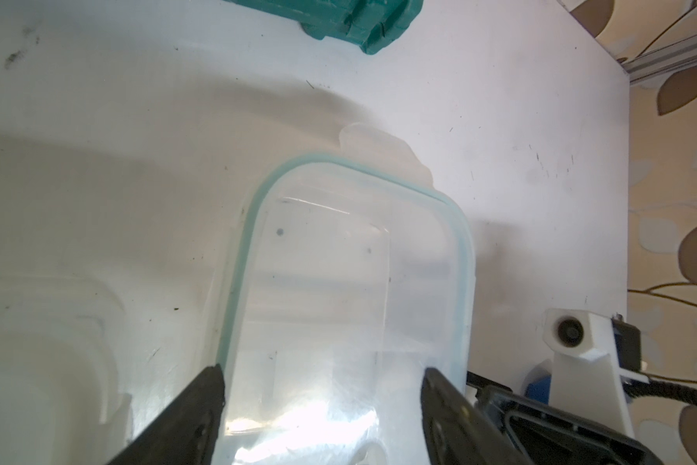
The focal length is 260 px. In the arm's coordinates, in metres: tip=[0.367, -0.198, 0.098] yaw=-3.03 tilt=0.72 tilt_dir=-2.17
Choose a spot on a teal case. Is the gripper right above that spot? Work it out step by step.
Teal case: pixel (333, 20)
Going straight down, the gripper lands at: (258, 325)
Offset right in the image: about 0.035 m
Offset up in the image: about 0.178 m
Image right, in the arm's axes = (cos(yaw), sin(yaw)) = (cos(-3.03), sin(-3.03)) = (-0.994, -0.111)
Image up, in the arm's axes = (-sin(yaw), cos(yaw)) = (0.111, -0.994)
Move = offset right * image right + offset up * image up = 0.035 * (-0.994, -0.111) + 0.178 * (0.111, -0.994) = (-0.015, -0.181) m
Target = tip + move = (0.367, -0.198) + (-0.015, -0.181) = (0.352, -0.379) m
Length of the move = sqrt((-0.015)^2 + (-0.181)^2) = 0.182 m
Lined up (within 0.02 m)? 0.182 >= 0.02, so no
